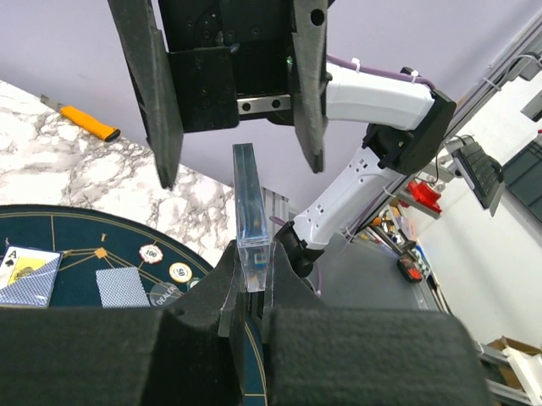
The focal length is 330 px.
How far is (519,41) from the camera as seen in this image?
0.62 metres

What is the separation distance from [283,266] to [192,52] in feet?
0.48

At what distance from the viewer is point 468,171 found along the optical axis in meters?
0.72

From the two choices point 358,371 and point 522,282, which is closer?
point 358,371

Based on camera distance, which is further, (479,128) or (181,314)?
(479,128)

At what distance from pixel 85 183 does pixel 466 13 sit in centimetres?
78.2

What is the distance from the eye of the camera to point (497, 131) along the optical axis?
93.91 inches

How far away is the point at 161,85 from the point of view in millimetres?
158

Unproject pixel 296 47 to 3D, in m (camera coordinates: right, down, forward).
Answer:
(0.011, -0.080, 0.165)

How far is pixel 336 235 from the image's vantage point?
3.105 ft

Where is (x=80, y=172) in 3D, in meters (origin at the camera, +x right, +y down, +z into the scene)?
(-0.373, -0.067, 0.633)

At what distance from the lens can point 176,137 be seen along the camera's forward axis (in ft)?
0.58

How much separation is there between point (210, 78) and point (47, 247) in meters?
0.44

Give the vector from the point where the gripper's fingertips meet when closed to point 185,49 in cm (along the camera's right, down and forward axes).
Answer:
(-4.7, -11.3, 4.9)

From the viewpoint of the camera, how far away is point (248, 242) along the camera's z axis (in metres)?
0.11

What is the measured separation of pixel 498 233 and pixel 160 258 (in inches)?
100.16

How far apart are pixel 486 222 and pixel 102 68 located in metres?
2.68

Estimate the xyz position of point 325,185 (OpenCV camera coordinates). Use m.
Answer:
(0.141, -0.058, 0.908)

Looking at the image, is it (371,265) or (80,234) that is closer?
(80,234)

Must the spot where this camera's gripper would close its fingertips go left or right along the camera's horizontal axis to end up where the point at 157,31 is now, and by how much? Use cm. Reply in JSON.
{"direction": "left", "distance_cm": 5.2}

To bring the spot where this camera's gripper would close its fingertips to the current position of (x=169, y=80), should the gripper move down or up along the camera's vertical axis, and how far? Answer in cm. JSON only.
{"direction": "up", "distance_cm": 9.0}

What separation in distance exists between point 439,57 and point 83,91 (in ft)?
2.53

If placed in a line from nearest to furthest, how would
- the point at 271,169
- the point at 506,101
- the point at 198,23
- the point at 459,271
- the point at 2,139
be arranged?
the point at 198,23 → the point at 2,139 → the point at 271,169 → the point at 506,101 → the point at 459,271

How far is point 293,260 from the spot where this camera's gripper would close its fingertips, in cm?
45.9

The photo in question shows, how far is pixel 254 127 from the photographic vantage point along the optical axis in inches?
31.64

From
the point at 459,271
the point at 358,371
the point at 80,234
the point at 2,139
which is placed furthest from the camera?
the point at 459,271

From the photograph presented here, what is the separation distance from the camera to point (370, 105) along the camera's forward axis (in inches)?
15.10
